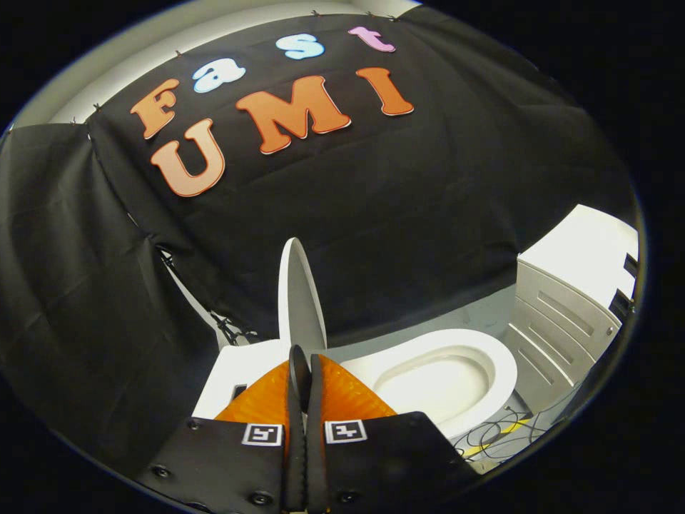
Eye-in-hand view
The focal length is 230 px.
Tell me the distance from the camera to point <197, 273>. In millimetres, please. The distance from the camera to point <197, 273> is 996 mm.
What depth would a depth sensor at the camera report for point <495, 270>? In millimetres, please. The z-distance from the camera to point <495, 270> is 1234 mm.
Compared to point <437, 207>, how much farther from the lens is point <362, 327>? In millimetres, please. Depth-wise, point <362, 327> exceeds point <437, 207> by 281 mm.
Pick the farther one: point <466, 175> or point <210, 106>. As for point <466, 175> and point <210, 106>, the farther away is point <466, 175>.
Guess how far point <252, 280> is from the lens. In millimetres, please. Looking through the camera, point <252, 280> is about 1062 mm away.
how far is it point <495, 270> to point <437, 207>
In millimetres, please. The estimated distance from point <437, 207> to point <495, 270> is 669 mm.
